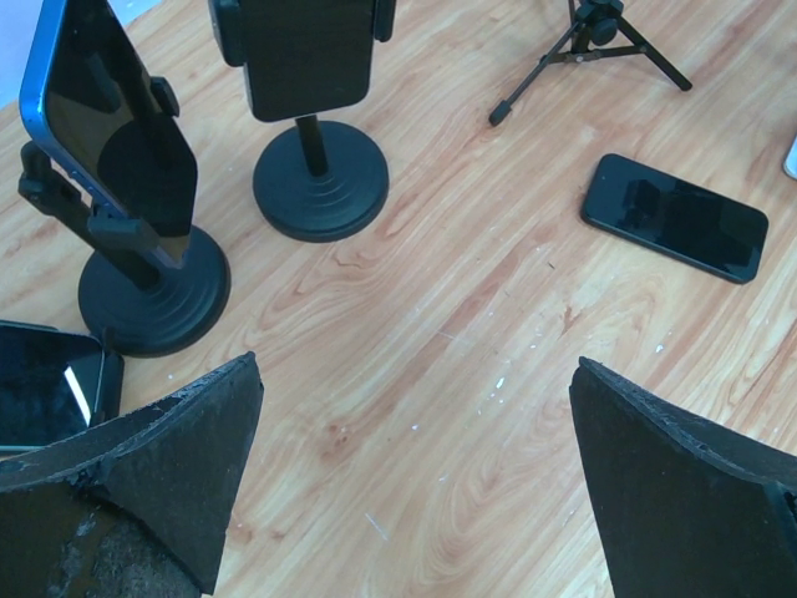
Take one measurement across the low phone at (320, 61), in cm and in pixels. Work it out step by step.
True size ≈ 6.8 cm
Opposite edges: (244, 61), (371, 61)
Size in pixels = 371 − 244 = 127 px
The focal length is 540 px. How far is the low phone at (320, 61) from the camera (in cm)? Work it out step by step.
Depth = focal length × true size / size in pixels = 540 × 6.8 / 127 = 28.9 cm
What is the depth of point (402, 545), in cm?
35.8
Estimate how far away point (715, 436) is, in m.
0.093
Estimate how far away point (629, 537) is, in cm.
10.8
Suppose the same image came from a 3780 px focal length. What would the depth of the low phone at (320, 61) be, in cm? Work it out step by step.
Depth = focal length × true size / size in pixels = 3780 × 6.8 / 127 = 202.4 cm
